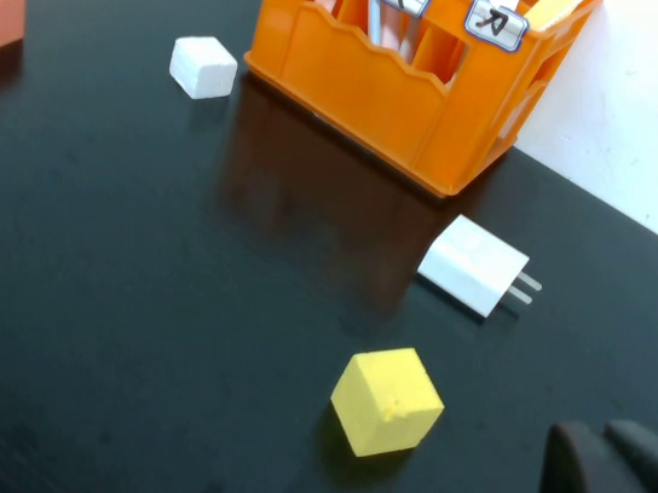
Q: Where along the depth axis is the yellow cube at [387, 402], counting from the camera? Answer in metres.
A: Around 0.330 m.
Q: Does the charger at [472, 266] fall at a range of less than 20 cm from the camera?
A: No.
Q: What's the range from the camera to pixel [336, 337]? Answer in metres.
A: Around 0.399 m.
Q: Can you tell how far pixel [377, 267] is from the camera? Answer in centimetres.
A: Around 45.4 cm.
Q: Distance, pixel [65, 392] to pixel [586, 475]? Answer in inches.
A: Around 10.7 in.
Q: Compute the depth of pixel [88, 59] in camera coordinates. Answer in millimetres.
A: Around 520 mm.
